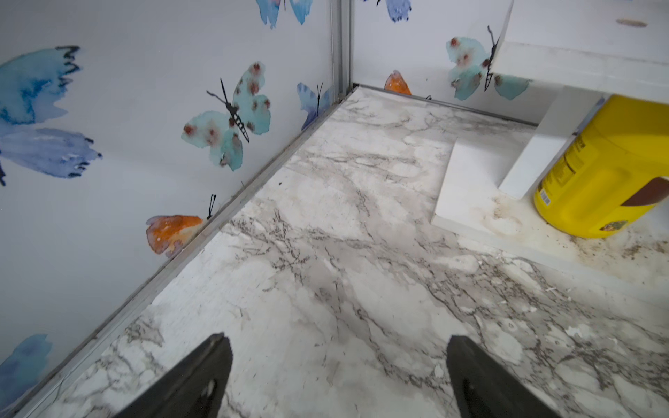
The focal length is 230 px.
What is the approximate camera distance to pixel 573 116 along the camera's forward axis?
18.4 centimetres

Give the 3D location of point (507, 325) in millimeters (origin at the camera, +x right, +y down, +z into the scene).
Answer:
(144, 90, 199)

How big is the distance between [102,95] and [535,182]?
43.0cm

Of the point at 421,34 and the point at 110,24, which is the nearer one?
the point at 110,24

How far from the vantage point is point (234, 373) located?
0.185 m

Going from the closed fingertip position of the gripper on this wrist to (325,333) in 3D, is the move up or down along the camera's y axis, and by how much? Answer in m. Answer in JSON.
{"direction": "down", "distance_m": 0.046}

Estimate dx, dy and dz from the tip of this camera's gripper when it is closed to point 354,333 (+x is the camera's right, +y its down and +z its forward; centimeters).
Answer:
(1.5, 4.5, 10.5)

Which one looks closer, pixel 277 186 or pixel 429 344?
pixel 429 344

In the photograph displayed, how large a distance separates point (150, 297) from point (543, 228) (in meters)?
0.395

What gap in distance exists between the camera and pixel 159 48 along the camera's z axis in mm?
220

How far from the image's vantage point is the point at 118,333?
207 mm

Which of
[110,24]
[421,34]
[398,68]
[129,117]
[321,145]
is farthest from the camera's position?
[398,68]

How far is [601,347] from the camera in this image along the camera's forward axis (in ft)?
0.610

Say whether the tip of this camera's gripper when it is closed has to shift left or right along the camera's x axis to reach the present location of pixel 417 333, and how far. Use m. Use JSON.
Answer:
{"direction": "right", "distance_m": 0.068}

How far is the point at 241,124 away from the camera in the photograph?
1.077ft

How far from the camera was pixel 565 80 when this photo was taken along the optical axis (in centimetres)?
14.0

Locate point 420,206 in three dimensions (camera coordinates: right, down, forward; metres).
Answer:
(0.098, -0.007, 0.278)

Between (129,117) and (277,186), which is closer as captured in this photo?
(129,117)

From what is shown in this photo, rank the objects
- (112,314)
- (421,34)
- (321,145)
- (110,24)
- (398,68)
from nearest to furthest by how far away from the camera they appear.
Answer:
(110,24)
(112,314)
(321,145)
(421,34)
(398,68)

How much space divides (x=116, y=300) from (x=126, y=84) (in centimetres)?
20.3

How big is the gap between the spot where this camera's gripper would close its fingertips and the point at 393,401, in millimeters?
117

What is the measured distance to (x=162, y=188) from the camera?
262 mm

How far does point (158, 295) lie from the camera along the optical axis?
0.227 meters

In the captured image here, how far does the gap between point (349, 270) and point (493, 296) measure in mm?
133

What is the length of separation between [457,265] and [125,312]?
13.09 inches

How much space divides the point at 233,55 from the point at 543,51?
11.98 inches

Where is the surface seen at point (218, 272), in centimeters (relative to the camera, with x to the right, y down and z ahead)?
(-12.1, 5.7, 23.9)
